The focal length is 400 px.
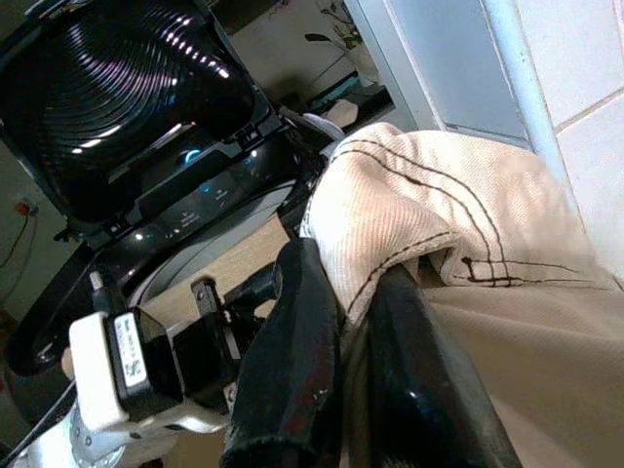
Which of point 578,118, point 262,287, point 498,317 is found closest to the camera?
point 498,317

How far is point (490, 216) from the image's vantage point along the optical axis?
0.381 ft

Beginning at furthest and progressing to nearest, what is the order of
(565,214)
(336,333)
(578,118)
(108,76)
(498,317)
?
(108,76)
(578,118)
(565,214)
(498,317)
(336,333)

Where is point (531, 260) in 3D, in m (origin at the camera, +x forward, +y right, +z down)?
(0.120, 0.067, 0.010)

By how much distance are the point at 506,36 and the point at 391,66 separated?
156 mm

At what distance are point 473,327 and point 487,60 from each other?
216 millimetres

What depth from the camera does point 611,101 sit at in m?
0.245

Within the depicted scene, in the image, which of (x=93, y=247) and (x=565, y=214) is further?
(x=93, y=247)

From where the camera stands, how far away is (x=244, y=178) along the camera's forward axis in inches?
31.23

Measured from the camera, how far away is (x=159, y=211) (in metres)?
0.789

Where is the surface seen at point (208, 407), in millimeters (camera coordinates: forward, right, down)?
(191, -50, 86)

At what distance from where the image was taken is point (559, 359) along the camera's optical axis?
0.286ft

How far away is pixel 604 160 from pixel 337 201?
25.9 cm

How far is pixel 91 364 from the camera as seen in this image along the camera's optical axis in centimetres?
14.3

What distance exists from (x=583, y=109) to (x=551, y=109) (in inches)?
0.85

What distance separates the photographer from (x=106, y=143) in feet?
2.422

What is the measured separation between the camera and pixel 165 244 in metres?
0.790

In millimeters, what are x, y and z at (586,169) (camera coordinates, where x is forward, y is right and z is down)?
(262, 183, -40)

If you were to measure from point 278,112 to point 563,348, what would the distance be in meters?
0.738

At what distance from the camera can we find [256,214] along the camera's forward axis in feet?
2.750

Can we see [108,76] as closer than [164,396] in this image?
No

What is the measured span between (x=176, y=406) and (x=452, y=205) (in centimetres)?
13.8

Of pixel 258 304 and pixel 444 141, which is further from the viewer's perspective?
pixel 258 304
